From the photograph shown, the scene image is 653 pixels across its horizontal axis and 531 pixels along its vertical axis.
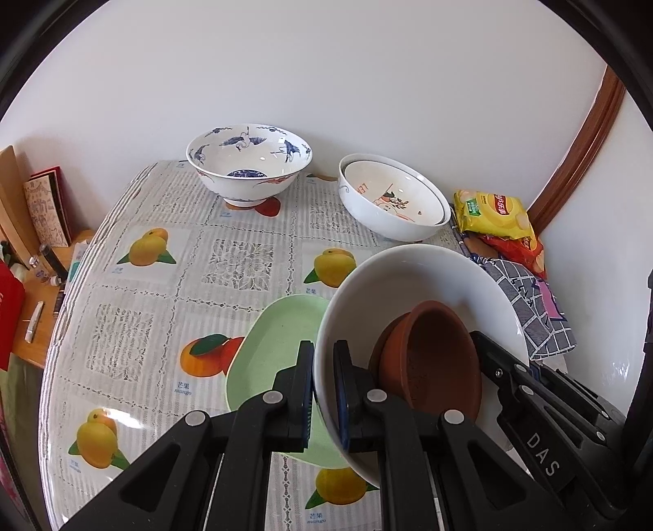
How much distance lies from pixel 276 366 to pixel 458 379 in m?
0.157

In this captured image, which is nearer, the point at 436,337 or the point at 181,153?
the point at 436,337

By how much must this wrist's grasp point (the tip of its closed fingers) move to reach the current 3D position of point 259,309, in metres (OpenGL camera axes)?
(-0.067, 0.009, -0.132)

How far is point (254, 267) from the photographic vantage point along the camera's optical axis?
28.9cm

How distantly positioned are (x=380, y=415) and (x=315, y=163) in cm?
45.9

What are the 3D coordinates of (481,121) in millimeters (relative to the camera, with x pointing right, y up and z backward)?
(327, 335, -357)

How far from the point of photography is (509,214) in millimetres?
391

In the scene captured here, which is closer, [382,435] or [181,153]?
[382,435]

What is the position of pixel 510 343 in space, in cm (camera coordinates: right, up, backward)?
(11.1, -3.5, -11.5)

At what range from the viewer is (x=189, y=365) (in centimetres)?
20.9

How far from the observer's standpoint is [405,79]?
309 millimetres

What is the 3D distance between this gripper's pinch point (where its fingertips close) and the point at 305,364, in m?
0.038

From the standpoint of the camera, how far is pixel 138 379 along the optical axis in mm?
183

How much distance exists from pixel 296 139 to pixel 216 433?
39.8cm

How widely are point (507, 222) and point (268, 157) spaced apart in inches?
18.45

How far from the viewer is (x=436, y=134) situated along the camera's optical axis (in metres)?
0.396

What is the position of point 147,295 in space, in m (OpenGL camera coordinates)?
(-0.196, -0.012, -0.232)

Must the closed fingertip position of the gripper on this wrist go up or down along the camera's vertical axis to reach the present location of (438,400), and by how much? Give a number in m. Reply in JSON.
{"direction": "down", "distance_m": 0.026}

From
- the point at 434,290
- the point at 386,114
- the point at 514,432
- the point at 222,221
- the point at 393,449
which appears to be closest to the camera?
the point at 393,449

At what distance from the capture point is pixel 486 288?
0.413 feet

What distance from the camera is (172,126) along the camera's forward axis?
33.1cm

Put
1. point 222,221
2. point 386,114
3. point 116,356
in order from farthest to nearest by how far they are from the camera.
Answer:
1. point 386,114
2. point 222,221
3. point 116,356

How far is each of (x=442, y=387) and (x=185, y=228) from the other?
334 mm

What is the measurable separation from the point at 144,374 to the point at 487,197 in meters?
0.625

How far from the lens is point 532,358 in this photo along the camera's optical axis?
0.267 m

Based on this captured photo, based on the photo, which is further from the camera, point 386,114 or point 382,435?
point 386,114

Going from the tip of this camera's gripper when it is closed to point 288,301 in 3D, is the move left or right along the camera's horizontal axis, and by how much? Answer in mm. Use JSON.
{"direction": "left", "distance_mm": 31}
